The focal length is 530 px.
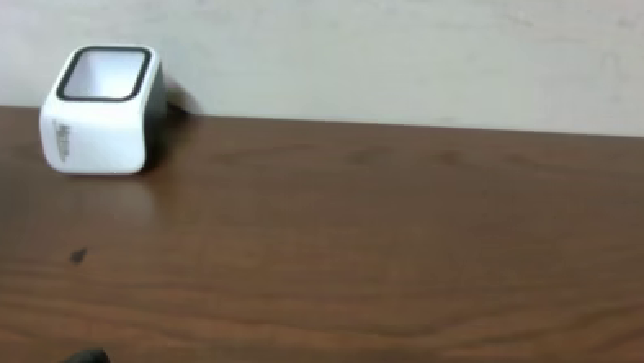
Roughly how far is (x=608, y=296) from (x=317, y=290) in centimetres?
20.4

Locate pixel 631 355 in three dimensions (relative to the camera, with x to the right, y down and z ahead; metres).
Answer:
(0.192, 0.108, 0.306)

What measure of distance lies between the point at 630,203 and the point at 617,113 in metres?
0.158

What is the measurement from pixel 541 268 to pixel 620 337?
7.5 cm

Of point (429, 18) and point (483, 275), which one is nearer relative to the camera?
point (483, 275)

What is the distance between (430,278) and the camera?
37.2 centimetres

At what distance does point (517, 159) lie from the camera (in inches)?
20.92

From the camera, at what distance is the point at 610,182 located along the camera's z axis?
49.1cm

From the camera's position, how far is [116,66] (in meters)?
0.515

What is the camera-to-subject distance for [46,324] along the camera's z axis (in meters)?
0.338

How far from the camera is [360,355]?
0.312 m

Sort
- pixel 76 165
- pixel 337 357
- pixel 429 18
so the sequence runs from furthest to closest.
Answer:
pixel 429 18 > pixel 76 165 > pixel 337 357

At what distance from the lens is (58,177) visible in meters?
0.497

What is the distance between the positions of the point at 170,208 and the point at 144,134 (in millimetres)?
75

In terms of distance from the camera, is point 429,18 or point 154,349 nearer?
point 154,349

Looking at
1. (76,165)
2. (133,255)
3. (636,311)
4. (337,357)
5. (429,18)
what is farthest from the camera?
(429,18)

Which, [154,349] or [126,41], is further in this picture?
[126,41]

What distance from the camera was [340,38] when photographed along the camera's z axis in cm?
56.1

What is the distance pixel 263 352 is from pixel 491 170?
11.84 inches

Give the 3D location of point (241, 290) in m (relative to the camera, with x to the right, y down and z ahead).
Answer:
(-0.054, 0.074, 0.364)

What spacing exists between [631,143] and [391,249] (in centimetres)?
35.6

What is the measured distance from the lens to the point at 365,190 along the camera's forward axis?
478mm

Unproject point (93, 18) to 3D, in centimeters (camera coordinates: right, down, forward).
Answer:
(-23.3, -16.8, 57.6)
